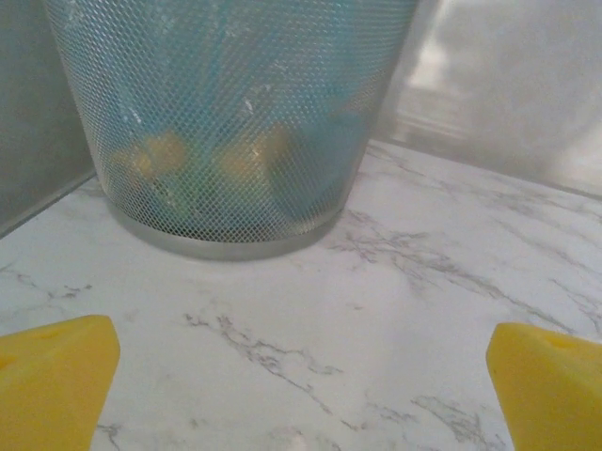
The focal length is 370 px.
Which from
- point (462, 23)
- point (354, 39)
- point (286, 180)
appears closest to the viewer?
point (354, 39)

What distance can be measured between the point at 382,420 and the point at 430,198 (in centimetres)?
24.4

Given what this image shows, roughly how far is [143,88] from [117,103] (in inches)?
0.88

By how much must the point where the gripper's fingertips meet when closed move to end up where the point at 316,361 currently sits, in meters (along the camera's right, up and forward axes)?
(0.009, -0.050, 0.118)

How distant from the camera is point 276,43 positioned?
16.8 cm

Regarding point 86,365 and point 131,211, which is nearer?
point 86,365

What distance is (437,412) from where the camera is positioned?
20.0cm

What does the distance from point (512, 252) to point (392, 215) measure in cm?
11.0

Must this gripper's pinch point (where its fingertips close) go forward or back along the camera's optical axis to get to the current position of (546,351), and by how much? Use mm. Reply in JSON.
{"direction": "back", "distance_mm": 20}

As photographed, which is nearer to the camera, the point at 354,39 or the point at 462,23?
the point at 354,39

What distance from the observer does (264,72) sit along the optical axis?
0.177 metres

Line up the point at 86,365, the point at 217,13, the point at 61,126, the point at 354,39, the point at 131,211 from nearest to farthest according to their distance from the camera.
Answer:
1. the point at 86,365
2. the point at 217,13
3. the point at 354,39
4. the point at 131,211
5. the point at 61,126

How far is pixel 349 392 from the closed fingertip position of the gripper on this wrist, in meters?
0.126

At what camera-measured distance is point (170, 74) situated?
0.572ft

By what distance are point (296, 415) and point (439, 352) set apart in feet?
0.332

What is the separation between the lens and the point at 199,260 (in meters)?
0.260

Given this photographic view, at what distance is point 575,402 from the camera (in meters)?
0.067

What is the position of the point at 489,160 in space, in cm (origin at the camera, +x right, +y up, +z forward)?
(24.4, 8.2, 47.1)

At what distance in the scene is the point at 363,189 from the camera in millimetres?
370

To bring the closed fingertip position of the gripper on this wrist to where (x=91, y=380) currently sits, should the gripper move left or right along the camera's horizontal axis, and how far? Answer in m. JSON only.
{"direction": "left", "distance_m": 0.050}

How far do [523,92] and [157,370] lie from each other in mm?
458

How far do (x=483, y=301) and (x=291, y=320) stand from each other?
148mm

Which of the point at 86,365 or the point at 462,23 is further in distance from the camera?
the point at 462,23

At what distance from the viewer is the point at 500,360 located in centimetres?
9.1

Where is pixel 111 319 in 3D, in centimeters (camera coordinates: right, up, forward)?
(-11.0, -5.6, 21.3)

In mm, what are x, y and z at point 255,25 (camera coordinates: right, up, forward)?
(-19, 87, 160)

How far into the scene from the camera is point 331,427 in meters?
0.186
